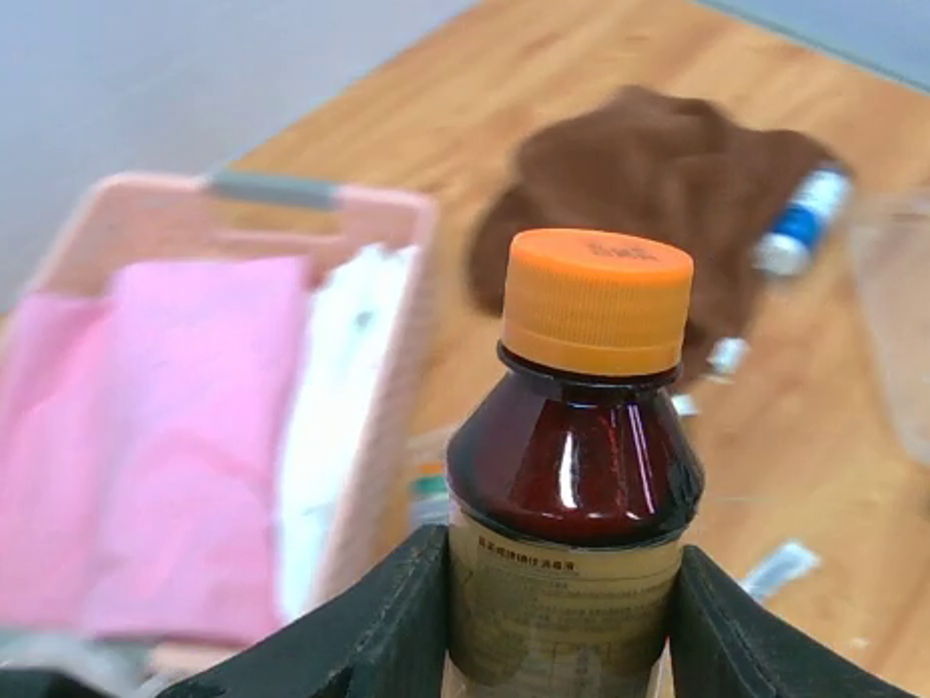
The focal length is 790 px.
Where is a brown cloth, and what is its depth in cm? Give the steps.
Location: (658, 167)
Edge pixels: (518, 177), (753, 259)
Size in the image = √((753 - 518)² + (259 - 177)²) = 249 px
Physical size ≈ 17.3 cm
Distance = focal length × physical size / size in the image = 790 × 17.3 / 249 = 54.9 cm
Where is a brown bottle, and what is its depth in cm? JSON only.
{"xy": [574, 470], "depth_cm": 11.5}
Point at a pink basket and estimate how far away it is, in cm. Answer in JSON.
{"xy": [137, 217], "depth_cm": 48.1}
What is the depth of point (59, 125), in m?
0.494
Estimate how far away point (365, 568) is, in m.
0.418
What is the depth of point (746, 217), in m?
0.551
